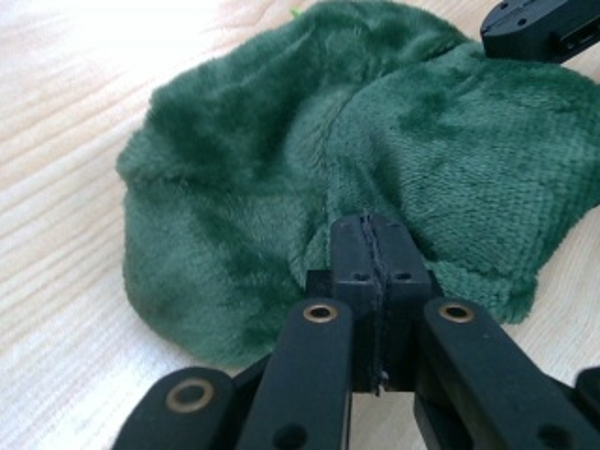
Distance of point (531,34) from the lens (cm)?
13.1 cm, roughly.

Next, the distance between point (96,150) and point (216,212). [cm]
~8.5 cm

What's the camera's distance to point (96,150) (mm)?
178 mm or so.

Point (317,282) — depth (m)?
0.086 m.

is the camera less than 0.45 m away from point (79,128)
yes

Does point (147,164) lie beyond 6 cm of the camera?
yes

